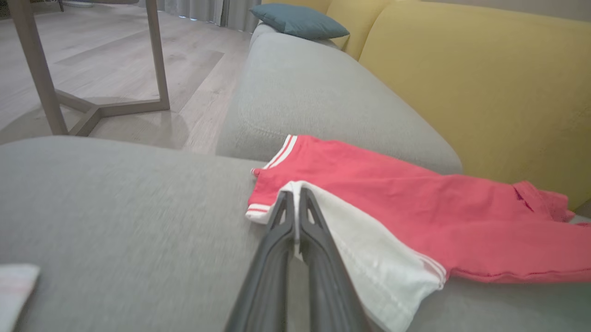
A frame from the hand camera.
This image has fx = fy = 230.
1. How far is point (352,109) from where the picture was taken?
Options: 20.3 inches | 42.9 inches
20.3 inches
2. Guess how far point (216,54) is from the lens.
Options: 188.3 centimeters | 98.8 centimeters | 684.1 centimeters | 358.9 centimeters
188.3 centimeters
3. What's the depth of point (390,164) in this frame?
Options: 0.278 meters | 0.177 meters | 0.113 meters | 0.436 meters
0.278 meters
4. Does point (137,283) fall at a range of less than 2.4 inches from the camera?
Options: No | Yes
No
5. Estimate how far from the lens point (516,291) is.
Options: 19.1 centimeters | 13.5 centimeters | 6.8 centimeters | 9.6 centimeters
19.1 centimeters
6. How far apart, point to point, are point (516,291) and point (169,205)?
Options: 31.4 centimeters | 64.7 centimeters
31.4 centimeters
